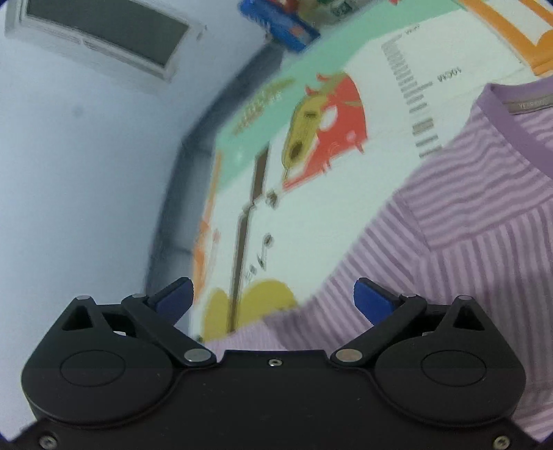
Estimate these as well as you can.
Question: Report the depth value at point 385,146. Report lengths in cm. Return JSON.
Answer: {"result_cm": 20.2}

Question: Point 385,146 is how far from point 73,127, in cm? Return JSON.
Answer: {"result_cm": 165.5}

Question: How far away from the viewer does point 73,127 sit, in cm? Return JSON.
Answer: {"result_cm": 110.2}

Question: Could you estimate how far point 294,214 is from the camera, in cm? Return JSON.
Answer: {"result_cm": 26.6}

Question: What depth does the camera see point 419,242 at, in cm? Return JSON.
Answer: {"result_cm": 13.8}

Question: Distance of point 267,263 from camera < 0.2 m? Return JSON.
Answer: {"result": false}

